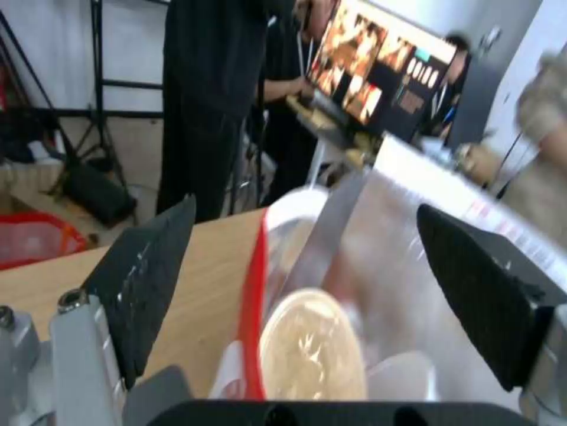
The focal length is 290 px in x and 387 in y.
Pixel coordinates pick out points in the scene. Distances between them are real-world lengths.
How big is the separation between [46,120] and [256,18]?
1.89 m

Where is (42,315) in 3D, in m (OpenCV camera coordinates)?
(-0.355, 0.112, 0.423)

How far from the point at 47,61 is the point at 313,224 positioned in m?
2.57

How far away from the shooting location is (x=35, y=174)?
5.221 feet

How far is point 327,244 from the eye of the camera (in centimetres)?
41.9

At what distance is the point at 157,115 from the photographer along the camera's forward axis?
263.1 centimetres

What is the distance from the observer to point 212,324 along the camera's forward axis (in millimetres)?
508

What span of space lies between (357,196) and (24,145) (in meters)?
2.07

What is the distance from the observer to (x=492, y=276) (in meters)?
0.09

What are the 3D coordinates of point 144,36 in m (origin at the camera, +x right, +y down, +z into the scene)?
(-1.094, -1.060, 2.278)

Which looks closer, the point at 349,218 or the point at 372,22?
the point at 349,218

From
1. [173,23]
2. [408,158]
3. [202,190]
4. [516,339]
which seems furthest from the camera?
[202,190]

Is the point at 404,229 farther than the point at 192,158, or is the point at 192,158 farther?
the point at 192,158

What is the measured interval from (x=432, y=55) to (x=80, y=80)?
2441 millimetres

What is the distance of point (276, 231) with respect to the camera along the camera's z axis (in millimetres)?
306

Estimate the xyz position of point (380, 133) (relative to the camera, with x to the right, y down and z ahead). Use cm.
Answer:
(45.1, -27.9, 132.0)

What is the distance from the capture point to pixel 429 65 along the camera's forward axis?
1.18 m

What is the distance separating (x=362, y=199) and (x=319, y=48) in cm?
133.1

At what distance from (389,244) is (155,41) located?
8.208ft

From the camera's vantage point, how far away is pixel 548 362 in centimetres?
7.2

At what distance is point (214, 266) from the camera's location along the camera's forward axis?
1.973ft

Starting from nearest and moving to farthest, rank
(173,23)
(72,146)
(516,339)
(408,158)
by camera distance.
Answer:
1. (516,339)
2. (408,158)
3. (173,23)
4. (72,146)

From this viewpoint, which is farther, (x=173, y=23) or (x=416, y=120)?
(x=416, y=120)
